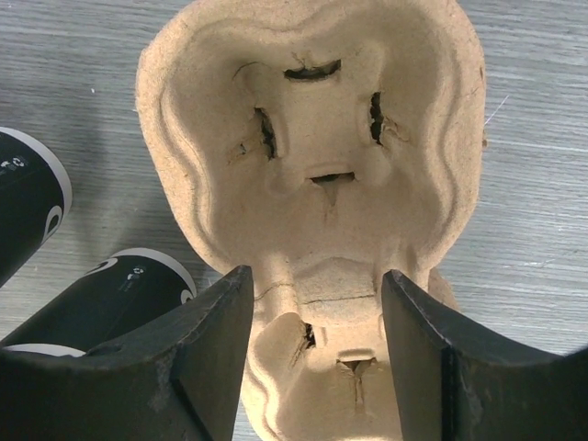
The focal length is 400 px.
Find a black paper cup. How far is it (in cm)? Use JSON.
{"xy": [6, 190], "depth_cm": 17.0}
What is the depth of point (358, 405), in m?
0.210
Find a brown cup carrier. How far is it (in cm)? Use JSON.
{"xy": [311, 98], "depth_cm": 15.8}
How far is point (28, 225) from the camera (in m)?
0.179
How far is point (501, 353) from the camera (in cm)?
6.8
